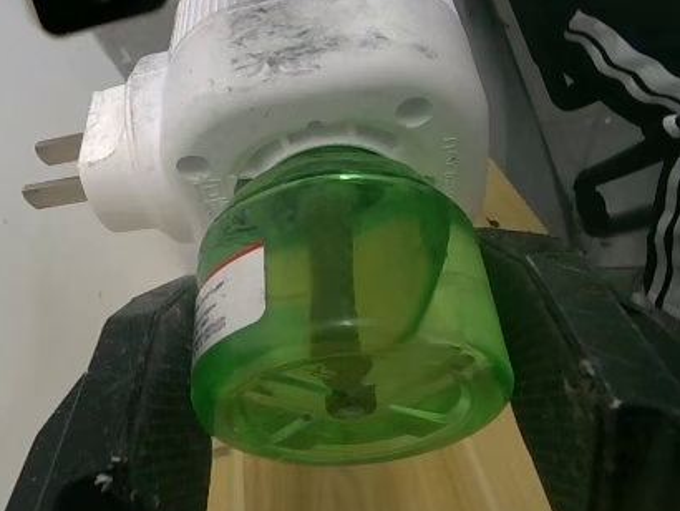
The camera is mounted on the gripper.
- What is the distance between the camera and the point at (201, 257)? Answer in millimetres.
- About 90 millimetres.
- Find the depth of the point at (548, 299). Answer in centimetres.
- About 8 centimetres.
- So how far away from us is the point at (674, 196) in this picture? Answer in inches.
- About 32 inches.
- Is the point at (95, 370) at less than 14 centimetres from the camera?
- Yes.
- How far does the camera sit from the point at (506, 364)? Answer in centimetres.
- About 8 centimetres.
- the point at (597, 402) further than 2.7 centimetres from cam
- Yes.
